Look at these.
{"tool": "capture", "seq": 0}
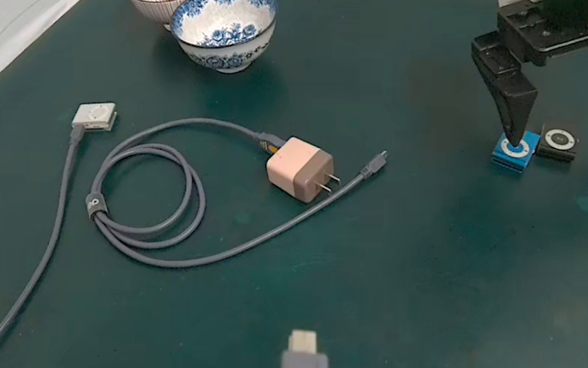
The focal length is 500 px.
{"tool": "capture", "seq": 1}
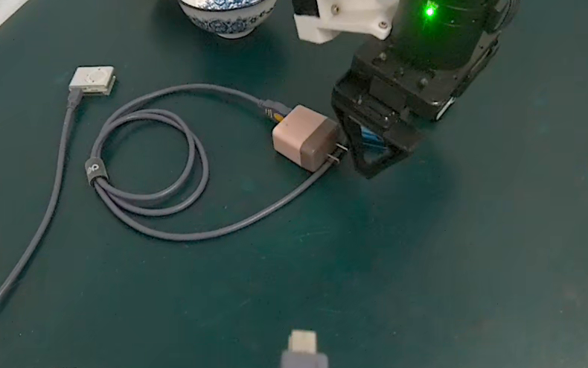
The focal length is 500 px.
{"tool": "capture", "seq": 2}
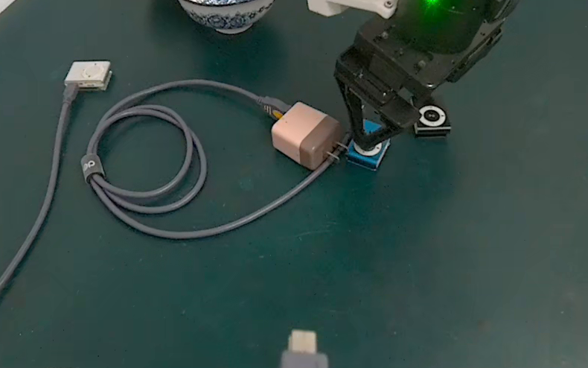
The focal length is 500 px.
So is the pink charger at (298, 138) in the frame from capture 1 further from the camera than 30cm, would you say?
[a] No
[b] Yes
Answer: b
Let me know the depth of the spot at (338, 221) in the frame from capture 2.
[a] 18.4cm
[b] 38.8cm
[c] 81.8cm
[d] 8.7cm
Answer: b
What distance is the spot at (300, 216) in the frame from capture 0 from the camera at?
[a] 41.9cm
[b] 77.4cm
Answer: a
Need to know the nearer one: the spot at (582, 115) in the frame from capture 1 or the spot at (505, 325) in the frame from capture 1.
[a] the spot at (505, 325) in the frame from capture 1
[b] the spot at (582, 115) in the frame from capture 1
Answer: a
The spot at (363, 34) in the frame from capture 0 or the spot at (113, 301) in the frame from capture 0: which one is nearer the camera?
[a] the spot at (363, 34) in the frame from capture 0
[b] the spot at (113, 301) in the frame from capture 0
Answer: b
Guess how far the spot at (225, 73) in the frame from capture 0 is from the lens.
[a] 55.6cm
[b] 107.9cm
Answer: a
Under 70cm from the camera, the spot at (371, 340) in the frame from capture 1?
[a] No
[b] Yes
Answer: b
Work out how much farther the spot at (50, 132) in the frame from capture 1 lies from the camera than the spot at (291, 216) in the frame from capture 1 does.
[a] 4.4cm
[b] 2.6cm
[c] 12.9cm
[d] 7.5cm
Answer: d
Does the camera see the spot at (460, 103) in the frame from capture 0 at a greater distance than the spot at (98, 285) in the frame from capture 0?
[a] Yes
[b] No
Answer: a
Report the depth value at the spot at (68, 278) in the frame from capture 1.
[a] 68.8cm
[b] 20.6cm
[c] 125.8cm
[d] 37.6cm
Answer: d
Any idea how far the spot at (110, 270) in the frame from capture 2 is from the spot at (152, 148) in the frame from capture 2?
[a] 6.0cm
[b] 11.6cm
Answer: b
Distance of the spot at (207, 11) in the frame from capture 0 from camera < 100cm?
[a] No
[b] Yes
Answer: b
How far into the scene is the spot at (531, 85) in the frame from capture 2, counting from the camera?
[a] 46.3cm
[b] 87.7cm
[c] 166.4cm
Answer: a
